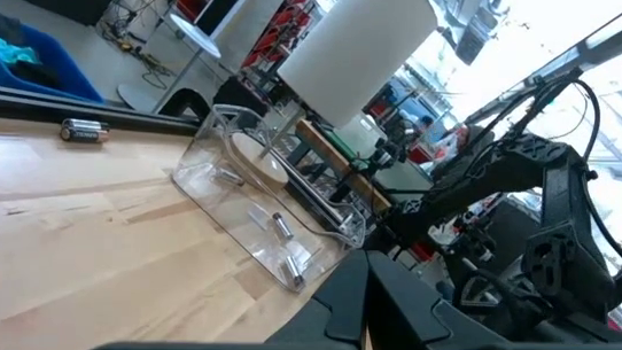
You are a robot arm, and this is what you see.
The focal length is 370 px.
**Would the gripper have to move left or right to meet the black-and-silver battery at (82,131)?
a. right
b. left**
b

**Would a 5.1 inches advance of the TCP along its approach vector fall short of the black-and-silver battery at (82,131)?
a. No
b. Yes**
b

